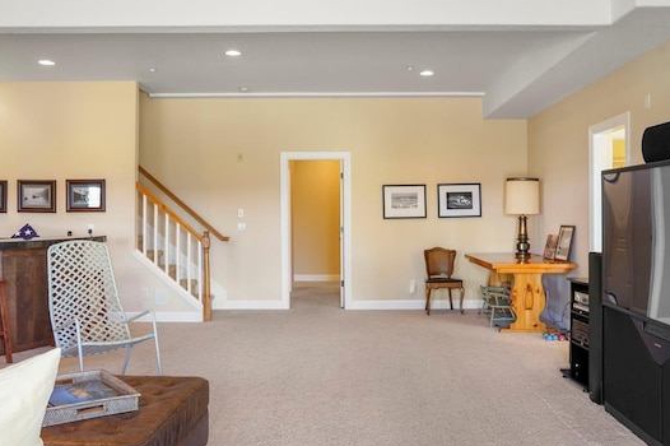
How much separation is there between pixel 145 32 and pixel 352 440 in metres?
3.21

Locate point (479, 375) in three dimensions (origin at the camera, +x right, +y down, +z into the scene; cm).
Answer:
(115, 120, 382)

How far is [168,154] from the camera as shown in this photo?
693cm

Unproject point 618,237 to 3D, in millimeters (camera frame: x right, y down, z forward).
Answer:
(1727, 89, 2916)

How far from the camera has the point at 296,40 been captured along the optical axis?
4519 millimetres

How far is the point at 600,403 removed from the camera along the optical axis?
3157mm

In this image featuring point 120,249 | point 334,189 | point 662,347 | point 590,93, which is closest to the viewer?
point 662,347

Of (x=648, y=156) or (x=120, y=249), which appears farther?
(x=120, y=249)

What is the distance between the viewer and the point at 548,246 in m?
5.79

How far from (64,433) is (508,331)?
4425 mm

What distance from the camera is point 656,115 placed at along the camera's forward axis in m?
3.73

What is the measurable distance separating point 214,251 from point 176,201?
2.75 feet

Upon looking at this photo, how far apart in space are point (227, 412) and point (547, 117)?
5.10 meters

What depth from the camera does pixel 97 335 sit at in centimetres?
366

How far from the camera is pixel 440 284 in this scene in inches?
245

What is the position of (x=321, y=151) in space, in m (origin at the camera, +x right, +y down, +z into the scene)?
(-0.18, -0.99, 6.85)

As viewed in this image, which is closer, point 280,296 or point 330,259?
point 280,296

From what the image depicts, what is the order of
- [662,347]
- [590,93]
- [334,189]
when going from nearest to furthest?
[662,347] → [590,93] → [334,189]

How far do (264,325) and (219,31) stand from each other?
338 cm

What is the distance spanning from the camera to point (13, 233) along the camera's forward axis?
629 cm

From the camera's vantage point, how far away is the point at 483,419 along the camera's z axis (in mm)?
2958

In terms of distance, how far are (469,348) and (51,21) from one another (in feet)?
14.3

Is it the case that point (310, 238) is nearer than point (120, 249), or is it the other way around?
point (120, 249)
